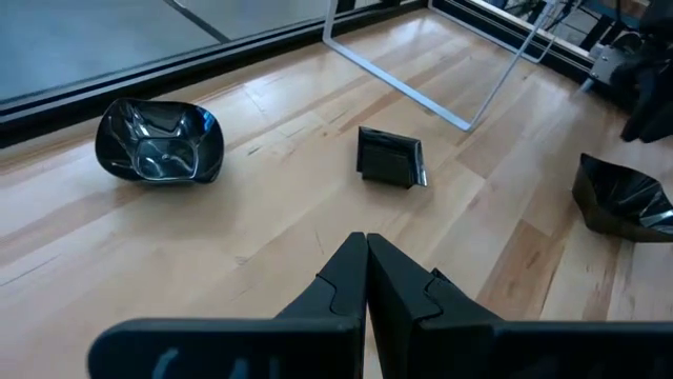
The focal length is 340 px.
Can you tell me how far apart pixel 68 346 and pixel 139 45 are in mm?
2108

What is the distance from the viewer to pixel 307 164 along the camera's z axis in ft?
0.978

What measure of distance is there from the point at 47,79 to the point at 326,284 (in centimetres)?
203.5

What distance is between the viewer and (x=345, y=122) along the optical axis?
1.146 ft

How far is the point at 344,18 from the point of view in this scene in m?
0.482

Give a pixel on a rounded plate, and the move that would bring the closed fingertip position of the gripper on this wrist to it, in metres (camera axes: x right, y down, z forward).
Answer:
[159, 141], offset (-0.146, -0.057, 0.147)

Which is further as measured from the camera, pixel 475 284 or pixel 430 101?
pixel 430 101

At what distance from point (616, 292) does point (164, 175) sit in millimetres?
369

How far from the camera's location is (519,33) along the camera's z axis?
1.977ft

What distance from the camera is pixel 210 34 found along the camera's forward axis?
207.4 cm

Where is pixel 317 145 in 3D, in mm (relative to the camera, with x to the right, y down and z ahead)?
(-20, -43, 317)

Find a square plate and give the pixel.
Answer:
(391, 158)

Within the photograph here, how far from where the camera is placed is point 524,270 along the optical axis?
0.274 m

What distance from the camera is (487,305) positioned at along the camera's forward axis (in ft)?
0.803

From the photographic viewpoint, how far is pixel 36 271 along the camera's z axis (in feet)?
0.637

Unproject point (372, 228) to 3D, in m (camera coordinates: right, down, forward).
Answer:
(0.027, 0.029, 0.268)

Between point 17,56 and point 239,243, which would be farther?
point 17,56

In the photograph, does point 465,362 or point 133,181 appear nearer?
point 465,362

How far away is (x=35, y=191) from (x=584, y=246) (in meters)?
0.438
